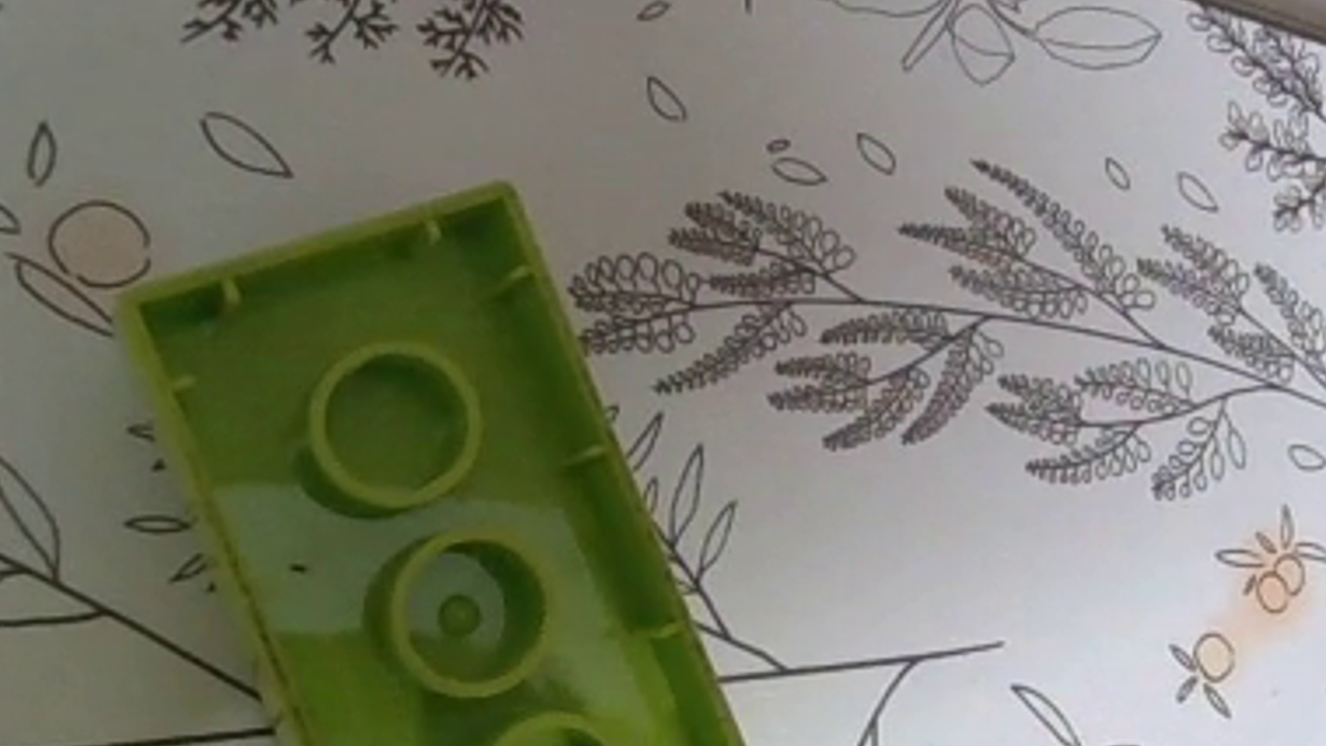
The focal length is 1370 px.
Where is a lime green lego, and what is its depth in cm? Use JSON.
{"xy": [379, 408], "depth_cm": 11.1}
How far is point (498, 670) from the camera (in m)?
0.110
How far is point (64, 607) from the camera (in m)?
0.104
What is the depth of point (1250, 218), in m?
0.180
